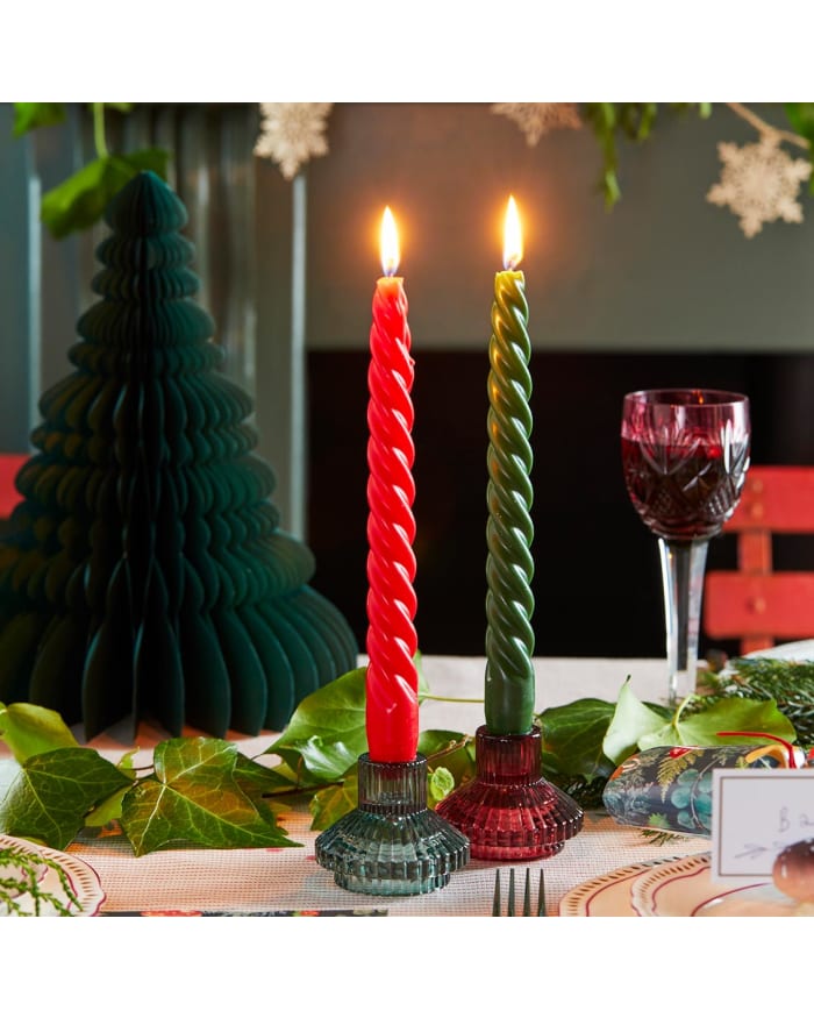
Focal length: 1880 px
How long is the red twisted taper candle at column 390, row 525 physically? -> I'd guess 261 mm.
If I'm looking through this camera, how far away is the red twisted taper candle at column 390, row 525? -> I'd say 896 mm.
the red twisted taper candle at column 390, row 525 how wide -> Close to 20 mm.
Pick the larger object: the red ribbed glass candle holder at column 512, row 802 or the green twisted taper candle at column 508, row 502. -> The green twisted taper candle, in real size.
